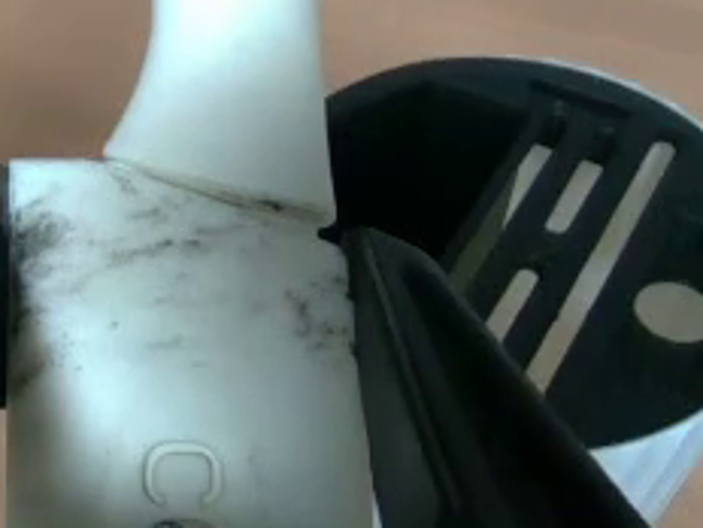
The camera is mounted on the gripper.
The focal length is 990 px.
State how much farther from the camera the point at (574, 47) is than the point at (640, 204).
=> The depth gap between the point at (640, 204) and the farther point at (574, 47) is 36.0 centimetres.
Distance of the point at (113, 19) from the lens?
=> From the lens, the point at (113, 19) is about 70.4 centimetres away.
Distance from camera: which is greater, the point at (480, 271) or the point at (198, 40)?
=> Of the point at (480, 271) and the point at (198, 40), the more distant from the viewpoint is the point at (480, 271).
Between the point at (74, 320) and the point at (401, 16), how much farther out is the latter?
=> In this image, the point at (401, 16) is behind the point at (74, 320) by roughly 56.7 centimetres.
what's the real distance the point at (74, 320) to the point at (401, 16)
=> Taking depth into account, the point at (74, 320) and the point at (401, 16) are 59.8 centimetres apart.
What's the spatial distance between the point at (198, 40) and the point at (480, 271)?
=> From the point at (198, 40) to the point at (480, 271) it is 15.7 centimetres.
